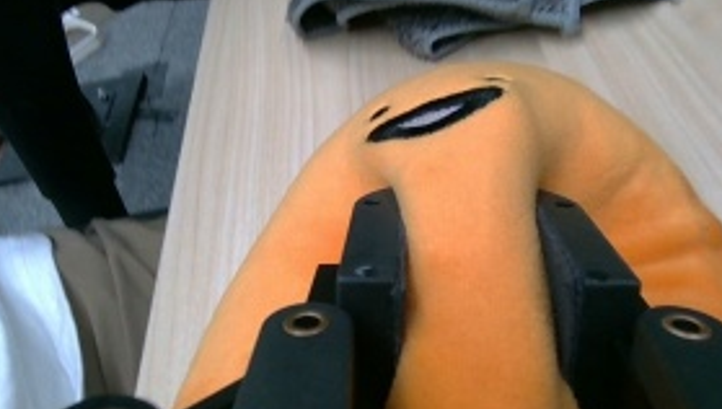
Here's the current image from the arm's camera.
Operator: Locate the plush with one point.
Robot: (648, 231)
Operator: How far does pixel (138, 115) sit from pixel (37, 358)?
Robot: approx. 119.7 cm
